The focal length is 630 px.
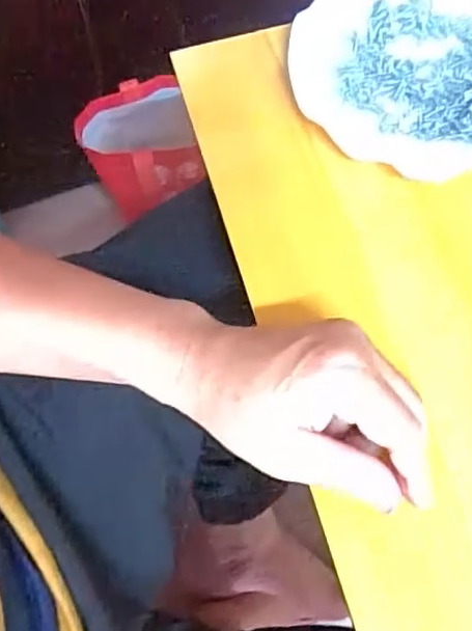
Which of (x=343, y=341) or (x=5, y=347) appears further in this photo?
(x=5, y=347)

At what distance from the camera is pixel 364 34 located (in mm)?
440

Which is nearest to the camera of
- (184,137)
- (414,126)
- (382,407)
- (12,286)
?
(382,407)

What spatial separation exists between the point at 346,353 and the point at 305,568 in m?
0.508

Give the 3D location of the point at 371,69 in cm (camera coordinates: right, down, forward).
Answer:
(9.5, -17.3, 43.0)

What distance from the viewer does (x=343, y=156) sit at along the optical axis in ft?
1.356

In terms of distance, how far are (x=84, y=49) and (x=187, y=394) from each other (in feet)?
2.104

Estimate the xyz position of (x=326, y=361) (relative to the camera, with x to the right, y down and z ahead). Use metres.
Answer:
(0.041, 0.021, 0.281)

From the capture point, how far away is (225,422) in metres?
0.301

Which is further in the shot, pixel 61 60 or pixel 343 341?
pixel 61 60

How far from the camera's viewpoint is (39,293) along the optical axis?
0.330 meters

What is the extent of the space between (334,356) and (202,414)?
7.3cm

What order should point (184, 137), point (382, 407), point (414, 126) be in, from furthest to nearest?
point (184, 137) > point (414, 126) > point (382, 407)

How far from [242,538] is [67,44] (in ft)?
2.062

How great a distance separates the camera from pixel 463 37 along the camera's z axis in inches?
17.27

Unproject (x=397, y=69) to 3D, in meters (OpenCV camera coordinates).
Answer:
(0.113, -0.173, 0.428)

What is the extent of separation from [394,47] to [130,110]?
447mm

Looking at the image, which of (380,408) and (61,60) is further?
(61,60)

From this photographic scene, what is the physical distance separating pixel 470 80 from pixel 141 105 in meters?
0.486

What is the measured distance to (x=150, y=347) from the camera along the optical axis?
0.316m

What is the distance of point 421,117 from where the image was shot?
1.347ft

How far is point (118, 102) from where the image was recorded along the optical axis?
2.603 feet

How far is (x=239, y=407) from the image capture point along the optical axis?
29.4cm
